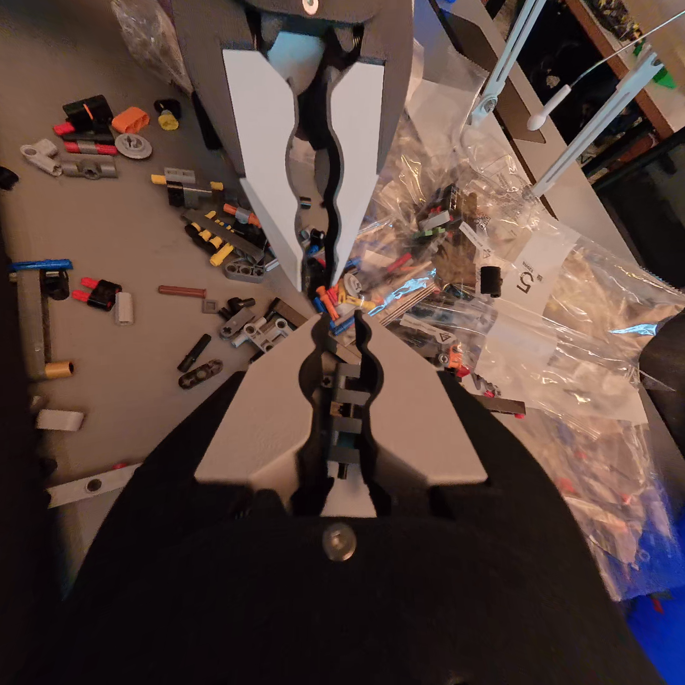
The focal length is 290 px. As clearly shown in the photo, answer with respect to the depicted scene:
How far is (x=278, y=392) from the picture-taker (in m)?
0.09

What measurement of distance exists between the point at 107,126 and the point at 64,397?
0.16 metres

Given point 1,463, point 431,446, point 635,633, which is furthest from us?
point 635,633

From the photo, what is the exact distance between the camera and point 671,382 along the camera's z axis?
31.6cm

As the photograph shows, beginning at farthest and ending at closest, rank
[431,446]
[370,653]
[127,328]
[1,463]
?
[127,328] > [1,463] > [431,446] > [370,653]

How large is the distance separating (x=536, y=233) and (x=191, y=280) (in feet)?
0.90

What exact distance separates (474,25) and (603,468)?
2.247 feet

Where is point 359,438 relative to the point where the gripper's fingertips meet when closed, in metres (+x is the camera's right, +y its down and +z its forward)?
(0.009, 0.069, 0.009)

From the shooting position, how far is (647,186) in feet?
2.98

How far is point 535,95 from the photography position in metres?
0.50

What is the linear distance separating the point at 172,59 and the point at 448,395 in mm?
277

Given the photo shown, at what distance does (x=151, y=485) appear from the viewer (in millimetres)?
61

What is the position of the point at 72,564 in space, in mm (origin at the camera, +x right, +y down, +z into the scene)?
(-110, 90, 117)

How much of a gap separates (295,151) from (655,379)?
44.1cm

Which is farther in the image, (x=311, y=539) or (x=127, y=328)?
(x=127, y=328)

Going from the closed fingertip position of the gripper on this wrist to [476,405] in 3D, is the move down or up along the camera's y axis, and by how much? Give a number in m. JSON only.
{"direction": "down", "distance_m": 0.033}

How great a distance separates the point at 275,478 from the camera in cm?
6.6

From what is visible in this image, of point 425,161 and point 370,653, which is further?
point 425,161

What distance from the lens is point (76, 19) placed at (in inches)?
7.66

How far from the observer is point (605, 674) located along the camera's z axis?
0.121 feet

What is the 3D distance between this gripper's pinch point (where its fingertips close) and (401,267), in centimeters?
8.6

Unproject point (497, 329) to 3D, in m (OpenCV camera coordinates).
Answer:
(0.104, -0.009, 0.193)

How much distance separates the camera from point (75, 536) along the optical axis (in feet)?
0.39

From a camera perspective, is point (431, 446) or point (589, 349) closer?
point (431, 446)

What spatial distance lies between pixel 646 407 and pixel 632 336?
14.6 cm

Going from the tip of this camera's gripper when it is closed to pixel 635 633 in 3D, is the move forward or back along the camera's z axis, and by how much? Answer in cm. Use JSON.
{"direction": "forward", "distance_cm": 5.0}

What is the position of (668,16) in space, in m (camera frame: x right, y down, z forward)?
(0.195, -0.196, 0.172)
